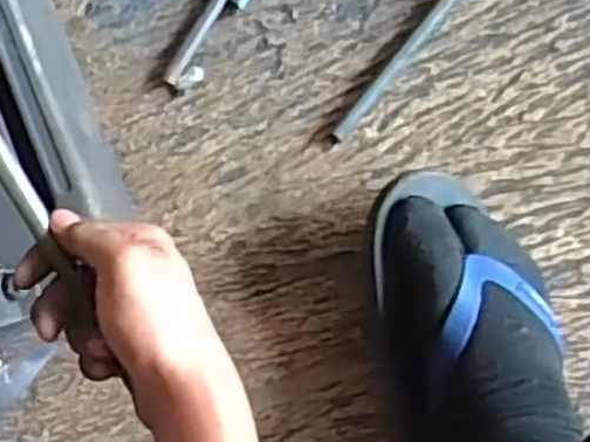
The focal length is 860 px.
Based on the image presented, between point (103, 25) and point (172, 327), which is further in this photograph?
point (103, 25)

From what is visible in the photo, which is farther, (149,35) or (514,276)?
(149,35)

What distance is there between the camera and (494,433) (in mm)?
512

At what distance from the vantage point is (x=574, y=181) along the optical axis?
601 mm

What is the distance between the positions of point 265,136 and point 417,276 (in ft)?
0.499

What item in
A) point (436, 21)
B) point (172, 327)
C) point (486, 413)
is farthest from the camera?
point (436, 21)

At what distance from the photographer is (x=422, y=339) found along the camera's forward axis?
53.9 cm

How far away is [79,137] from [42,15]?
0.297ft

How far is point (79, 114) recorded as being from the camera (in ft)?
1.862

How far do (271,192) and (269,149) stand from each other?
3.0 centimetres

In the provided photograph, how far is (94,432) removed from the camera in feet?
1.992

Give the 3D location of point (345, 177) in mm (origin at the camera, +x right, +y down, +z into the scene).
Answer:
(33, -29, 604)

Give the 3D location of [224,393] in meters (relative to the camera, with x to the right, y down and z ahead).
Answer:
(-0.030, 0.074, 0.364)

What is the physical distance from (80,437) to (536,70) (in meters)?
0.403

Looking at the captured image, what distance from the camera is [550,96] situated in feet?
1.972

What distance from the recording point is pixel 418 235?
0.527m

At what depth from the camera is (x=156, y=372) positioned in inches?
14.23

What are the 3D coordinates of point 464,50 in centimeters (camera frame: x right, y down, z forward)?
(10.9, -11.1, 60.2)

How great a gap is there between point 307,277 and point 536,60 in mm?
206

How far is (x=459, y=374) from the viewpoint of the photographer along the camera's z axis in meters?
0.523

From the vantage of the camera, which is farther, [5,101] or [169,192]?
[169,192]

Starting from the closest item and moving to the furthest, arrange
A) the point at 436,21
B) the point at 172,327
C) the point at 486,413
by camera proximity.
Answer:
the point at 172,327
the point at 486,413
the point at 436,21

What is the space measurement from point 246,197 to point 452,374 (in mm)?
185
